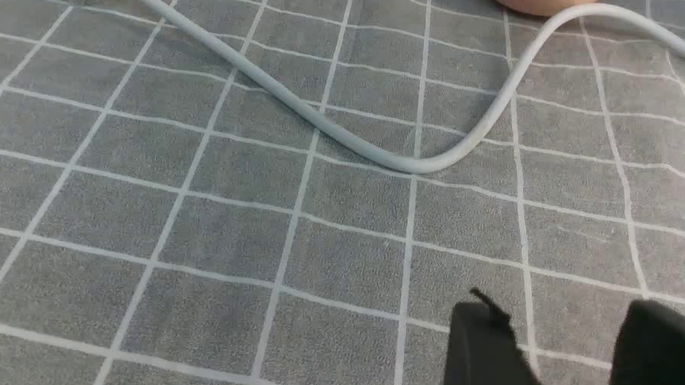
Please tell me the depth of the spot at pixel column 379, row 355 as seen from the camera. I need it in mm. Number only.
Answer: 238
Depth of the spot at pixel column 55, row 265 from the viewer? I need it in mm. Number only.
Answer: 233
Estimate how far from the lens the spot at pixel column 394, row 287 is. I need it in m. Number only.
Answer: 0.261
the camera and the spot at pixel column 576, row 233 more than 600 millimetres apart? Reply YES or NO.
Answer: NO
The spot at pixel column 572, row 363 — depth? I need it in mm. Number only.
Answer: 256
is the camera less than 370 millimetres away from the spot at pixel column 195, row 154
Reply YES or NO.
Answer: YES
